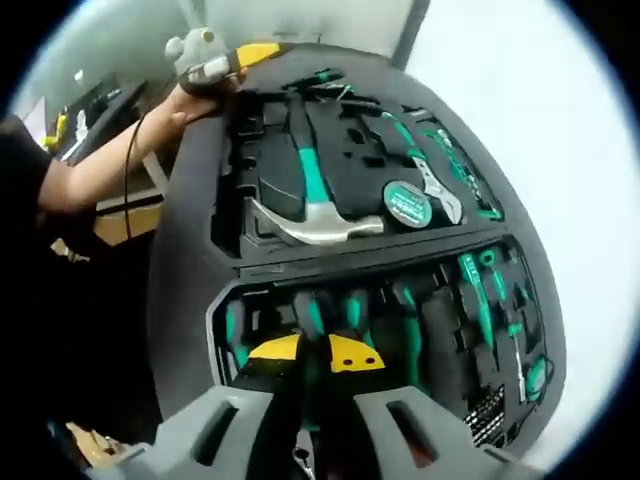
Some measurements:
**The surface at column 455, row 175 and the open toolbox located at column 375, row 265: which of them is farther from the lens? Tell me briefly.**
The surface at column 455, row 175, I'd say.

**Can you tell if the surface at column 382, row 252 is more than 30 cm away from the camera? Write 1 for yes and 0 for no.**
0

**Depth check: is the surface at column 260, row 142 in front of the surface at column 341, row 271 from the camera's point of view? Write 1 for yes and 0 for no.**
0

**At what distance from the camera does the surface at column 417, row 240 appear in centimetres? Answer in a sentence.**
I'd estimate 16.9 cm.

**how far is the surface at column 316, row 204 from the open toolbox located at column 375, row 265 in real life
Report lengths in centimetres. Tell me briefly.**
Somewhere around 6.8 cm.

**Find out if the surface at column 193, row 253 is farther than 9 cm from the camera
Write 1 for yes and 0 for no.**
1

**How far away from the viewer does the surface at column 316, row 204 sit in centimetres? Tell me briefly.**
About 17.3 cm from the camera.

**Report the point-to-point distance between the surface at column 455, row 175 and the surface at column 260, row 142. Report lengths in centimetres. Answer in a sentence.**
It comes to 24.8 cm.

